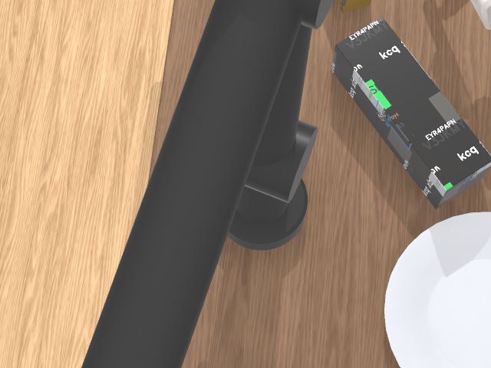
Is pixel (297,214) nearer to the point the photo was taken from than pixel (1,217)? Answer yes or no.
yes
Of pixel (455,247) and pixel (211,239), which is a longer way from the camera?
pixel (455,247)
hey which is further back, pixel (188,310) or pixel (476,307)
pixel (476,307)
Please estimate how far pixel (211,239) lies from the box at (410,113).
545 millimeters
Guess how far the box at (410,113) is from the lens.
1155 millimeters
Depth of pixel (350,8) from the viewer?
1265 millimeters
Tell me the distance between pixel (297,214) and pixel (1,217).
876 millimeters
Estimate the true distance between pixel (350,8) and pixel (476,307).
389 millimeters
